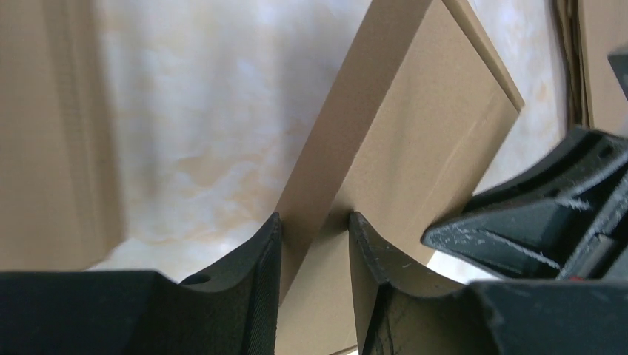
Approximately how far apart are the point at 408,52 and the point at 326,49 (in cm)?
13.7

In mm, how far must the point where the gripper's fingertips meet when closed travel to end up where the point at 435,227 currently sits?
98

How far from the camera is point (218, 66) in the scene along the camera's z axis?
0.741 feet

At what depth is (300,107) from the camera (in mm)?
252

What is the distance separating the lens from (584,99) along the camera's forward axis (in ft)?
1.070

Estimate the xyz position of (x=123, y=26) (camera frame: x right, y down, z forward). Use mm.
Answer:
(-125, -96, 202)

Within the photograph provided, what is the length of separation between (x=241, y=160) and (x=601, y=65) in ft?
1.181

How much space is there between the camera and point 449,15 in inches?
5.26

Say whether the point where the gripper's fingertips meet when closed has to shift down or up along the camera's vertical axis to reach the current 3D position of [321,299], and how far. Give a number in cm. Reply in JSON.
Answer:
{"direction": "down", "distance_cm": 4.3}

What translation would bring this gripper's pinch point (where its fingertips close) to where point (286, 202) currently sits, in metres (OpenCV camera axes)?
(-0.015, -0.008, 0.003)

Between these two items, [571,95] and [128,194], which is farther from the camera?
[571,95]

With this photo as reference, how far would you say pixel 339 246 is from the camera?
154 mm

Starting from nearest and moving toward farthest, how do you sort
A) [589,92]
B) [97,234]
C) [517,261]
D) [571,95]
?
[97,234]
[517,261]
[589,92]
[571,95]

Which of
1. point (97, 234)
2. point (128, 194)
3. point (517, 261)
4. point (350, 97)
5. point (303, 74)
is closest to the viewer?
point (350, 97)

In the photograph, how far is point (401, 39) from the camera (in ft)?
0.416

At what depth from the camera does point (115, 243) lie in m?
0.222

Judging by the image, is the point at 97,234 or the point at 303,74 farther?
the point at 303,74

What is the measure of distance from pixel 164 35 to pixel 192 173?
9.5 centimetres

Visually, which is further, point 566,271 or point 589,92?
point 589,92

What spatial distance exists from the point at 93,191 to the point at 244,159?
0.325 feet

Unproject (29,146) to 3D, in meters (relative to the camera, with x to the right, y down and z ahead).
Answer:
(-0.136, -0.014, 0.148)

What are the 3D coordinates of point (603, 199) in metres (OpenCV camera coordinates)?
(0.149, 0.011, 0.166)

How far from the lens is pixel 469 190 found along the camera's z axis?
0.735 ft

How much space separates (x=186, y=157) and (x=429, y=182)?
0.167 meters

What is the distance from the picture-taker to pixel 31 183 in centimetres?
15.1

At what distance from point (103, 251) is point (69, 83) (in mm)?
95

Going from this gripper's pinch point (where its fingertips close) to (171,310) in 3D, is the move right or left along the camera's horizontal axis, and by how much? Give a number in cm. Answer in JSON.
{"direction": "left", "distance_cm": 1.8}
